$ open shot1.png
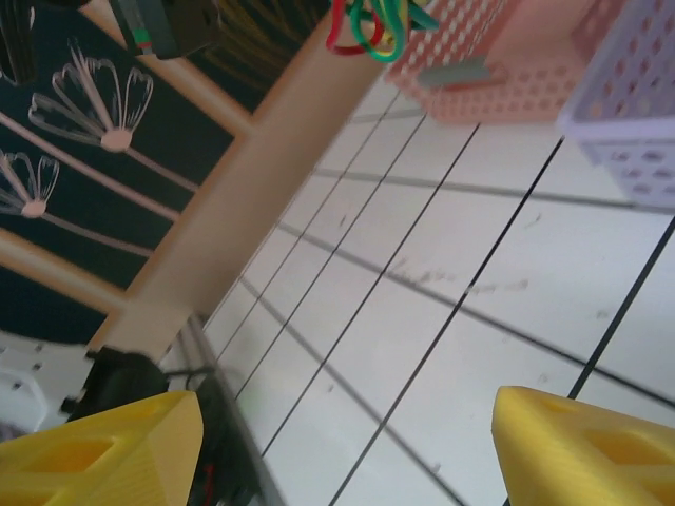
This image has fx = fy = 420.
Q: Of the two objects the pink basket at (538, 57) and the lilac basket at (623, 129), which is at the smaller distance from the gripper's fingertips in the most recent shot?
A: the lilac basket
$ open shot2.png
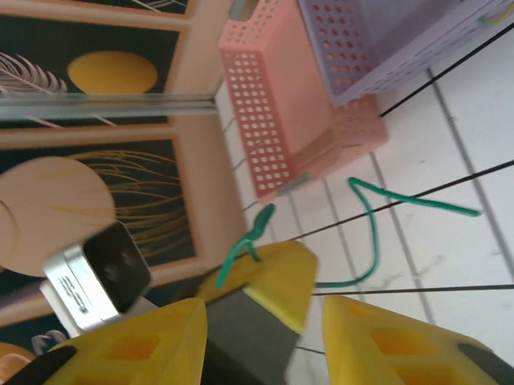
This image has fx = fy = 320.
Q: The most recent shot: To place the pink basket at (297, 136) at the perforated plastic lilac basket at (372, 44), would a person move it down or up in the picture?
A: up
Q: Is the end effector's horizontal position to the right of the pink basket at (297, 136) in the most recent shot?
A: no
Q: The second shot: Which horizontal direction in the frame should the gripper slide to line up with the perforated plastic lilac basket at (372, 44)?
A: right
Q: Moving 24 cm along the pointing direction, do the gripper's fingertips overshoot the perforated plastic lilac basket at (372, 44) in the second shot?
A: no
